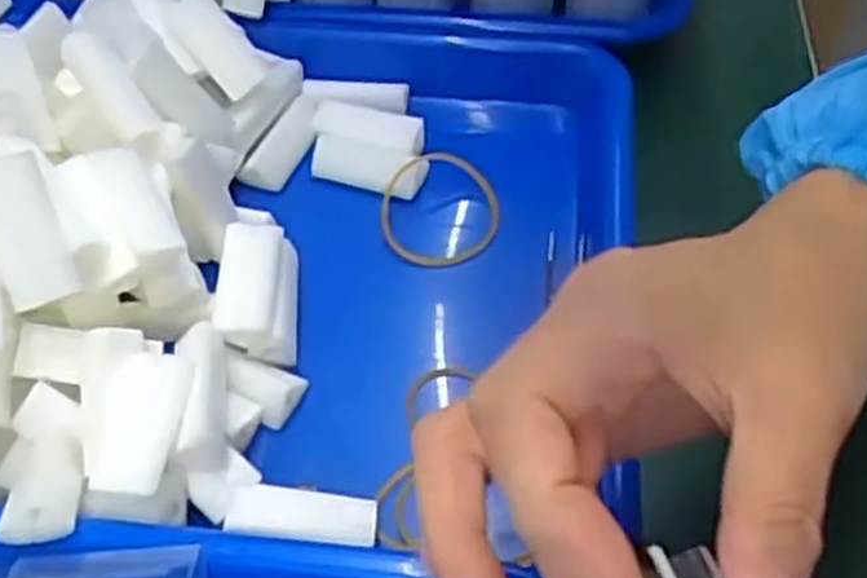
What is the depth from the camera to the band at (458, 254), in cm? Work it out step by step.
Opposite edges: (380, 210), (501, 210)
Real span across the line of sight ≈ 4.9 cm
Span in the image = 501 - 380 = 121 px
Focal length ≈ 1030 px
Distance from the camera = focal length · real span / span in the image = 1030 · 4.9 / 121 = 41.7 cm
